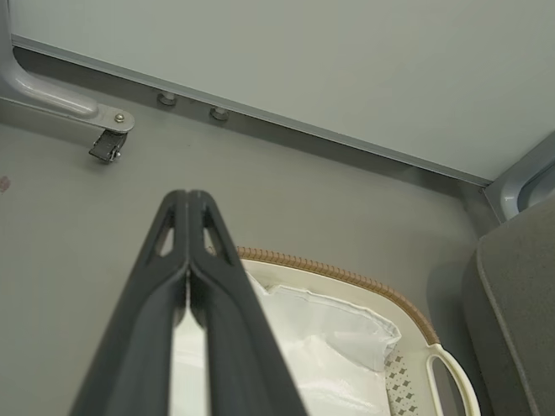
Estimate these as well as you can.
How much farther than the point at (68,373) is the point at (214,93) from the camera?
Approx. 265 mm.
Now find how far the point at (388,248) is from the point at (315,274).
Approx. 324 mm.
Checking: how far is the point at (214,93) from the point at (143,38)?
Approx. 149 mm.
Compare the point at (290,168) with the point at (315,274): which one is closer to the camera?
The point at (315,274).
